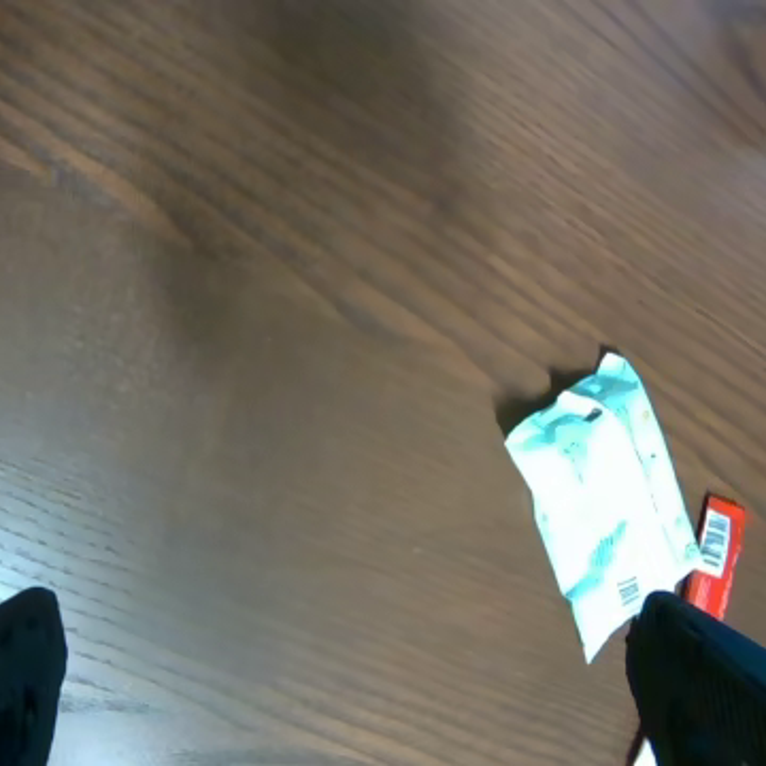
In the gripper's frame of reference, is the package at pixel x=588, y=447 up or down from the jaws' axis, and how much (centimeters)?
9.4 down
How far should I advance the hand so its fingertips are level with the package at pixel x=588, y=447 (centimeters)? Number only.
20.2
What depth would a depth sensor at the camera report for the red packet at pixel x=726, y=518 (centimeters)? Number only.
37.7
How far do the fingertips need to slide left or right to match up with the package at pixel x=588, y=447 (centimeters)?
11.4 right
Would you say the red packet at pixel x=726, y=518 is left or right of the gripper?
right
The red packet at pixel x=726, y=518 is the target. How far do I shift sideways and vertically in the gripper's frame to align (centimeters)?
21.2 right, 16.0 down
